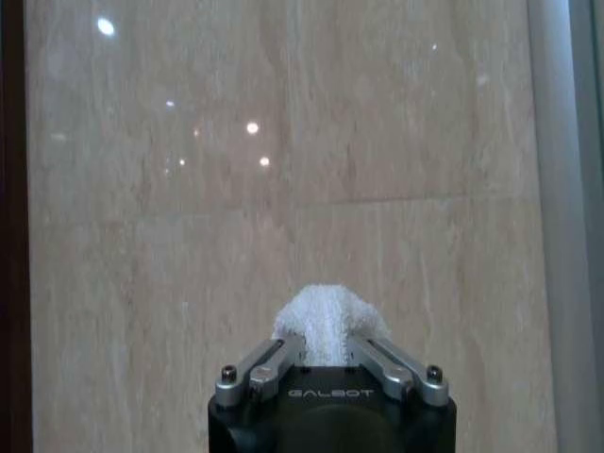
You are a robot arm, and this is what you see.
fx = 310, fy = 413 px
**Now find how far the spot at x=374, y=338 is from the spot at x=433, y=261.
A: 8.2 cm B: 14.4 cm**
B

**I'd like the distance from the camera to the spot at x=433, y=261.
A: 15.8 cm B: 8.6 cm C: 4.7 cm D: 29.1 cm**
D

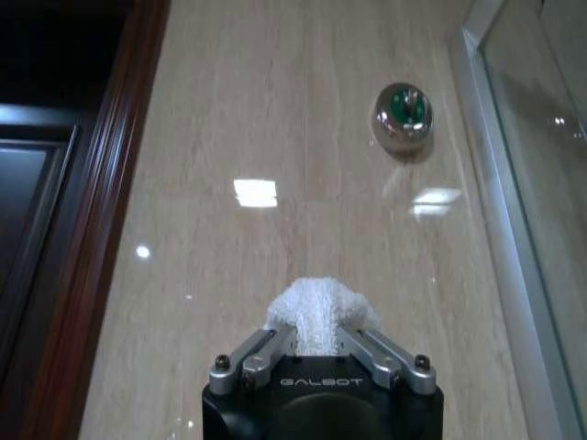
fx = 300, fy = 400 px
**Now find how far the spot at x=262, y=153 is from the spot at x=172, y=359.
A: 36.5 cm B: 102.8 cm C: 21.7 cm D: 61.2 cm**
C

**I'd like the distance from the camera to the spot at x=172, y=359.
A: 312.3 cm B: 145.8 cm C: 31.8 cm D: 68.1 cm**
C

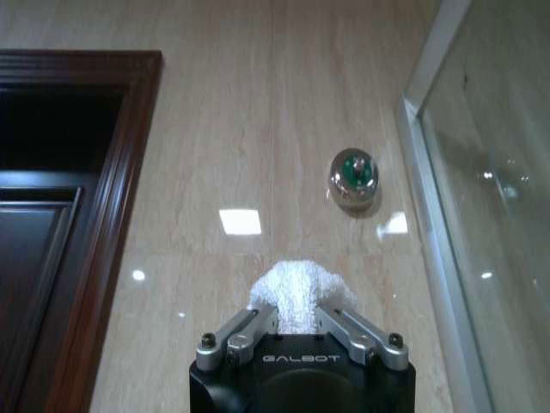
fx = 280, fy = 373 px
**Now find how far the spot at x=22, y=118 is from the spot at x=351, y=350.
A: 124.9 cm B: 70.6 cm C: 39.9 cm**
B

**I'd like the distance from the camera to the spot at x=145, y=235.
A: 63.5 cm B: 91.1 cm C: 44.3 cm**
C

